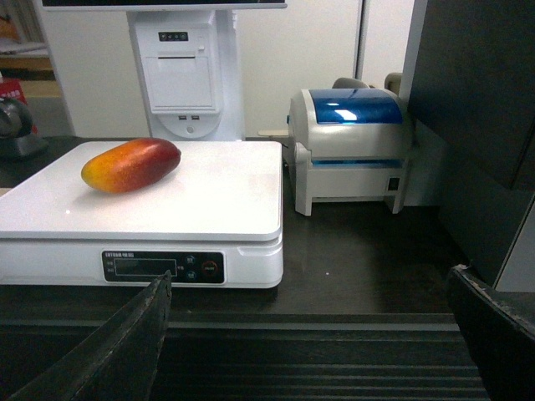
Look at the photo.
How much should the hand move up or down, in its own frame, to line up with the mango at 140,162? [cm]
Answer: down 8.4 cm
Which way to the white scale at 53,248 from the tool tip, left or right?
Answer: left
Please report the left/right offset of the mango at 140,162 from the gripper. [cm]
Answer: left 17.2 cm
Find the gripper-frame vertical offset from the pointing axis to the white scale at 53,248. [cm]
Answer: down 14.6 cm
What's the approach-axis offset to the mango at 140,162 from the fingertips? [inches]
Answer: 11.7 in
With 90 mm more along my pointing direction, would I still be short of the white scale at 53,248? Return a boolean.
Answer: true
